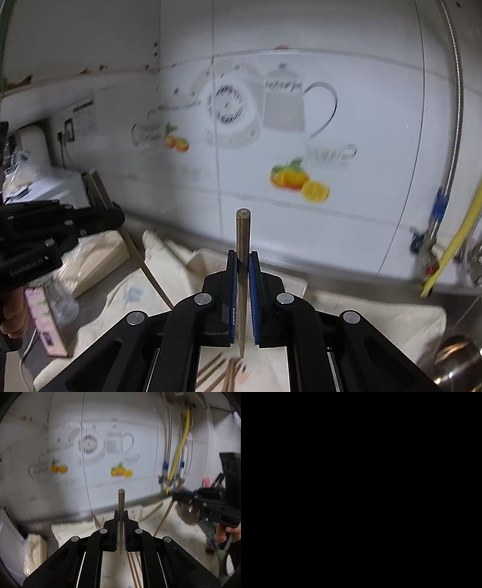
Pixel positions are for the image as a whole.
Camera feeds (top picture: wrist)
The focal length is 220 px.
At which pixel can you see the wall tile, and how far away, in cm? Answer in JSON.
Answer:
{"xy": [275, 105], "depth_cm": 28.5}

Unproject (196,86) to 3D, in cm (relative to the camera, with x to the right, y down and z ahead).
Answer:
(-7.4, -18.2, 32.0)

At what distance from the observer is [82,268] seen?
1.331ft

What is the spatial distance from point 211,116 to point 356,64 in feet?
0.77

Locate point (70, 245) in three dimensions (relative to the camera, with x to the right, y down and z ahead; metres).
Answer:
(-0.143, 0.040, 0.136)

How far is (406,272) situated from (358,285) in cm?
10.1

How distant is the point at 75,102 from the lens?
1.578ft

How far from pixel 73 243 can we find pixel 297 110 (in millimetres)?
302

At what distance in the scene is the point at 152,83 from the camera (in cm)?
35.0

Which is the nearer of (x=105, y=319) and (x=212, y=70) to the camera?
(x=212, y=70)

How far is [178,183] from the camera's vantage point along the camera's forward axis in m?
0.42

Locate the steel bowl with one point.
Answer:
(460, 364)

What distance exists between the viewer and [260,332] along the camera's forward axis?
0.218 feet

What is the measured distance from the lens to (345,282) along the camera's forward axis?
325 millimetres

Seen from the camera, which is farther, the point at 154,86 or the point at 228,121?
the point at 154,86

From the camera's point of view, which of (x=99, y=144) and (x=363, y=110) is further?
(x=99, y=144)

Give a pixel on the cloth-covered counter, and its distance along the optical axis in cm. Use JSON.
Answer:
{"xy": [125, 298], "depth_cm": 38.6}

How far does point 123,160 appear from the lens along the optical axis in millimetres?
473

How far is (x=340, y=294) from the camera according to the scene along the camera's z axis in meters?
0.34

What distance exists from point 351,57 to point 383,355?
30.3cm
